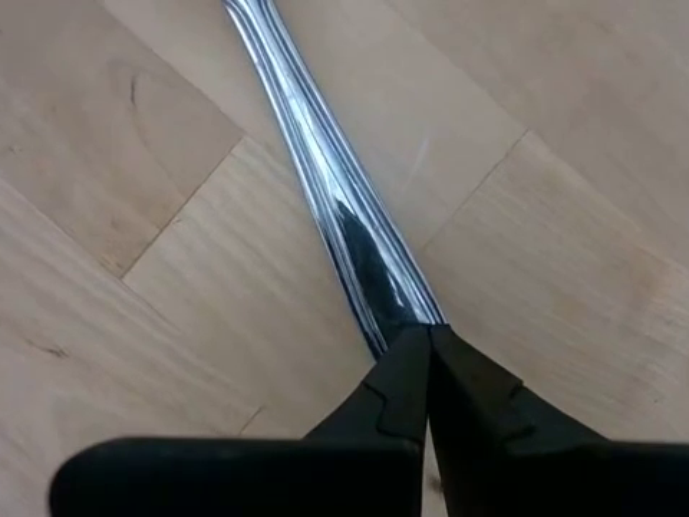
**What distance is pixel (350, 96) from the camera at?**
I'd estimate 105 mm.

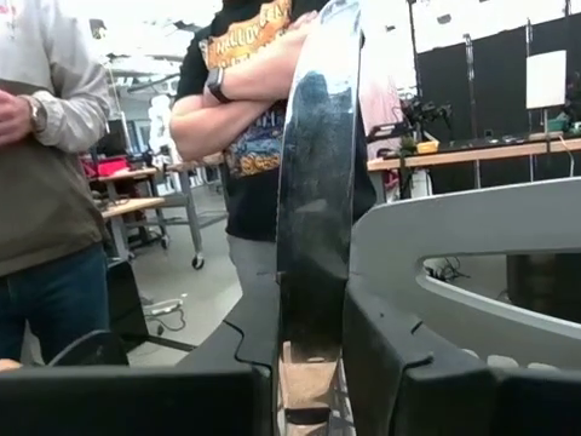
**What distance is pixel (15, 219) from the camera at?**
I'd estimate 581 mm.

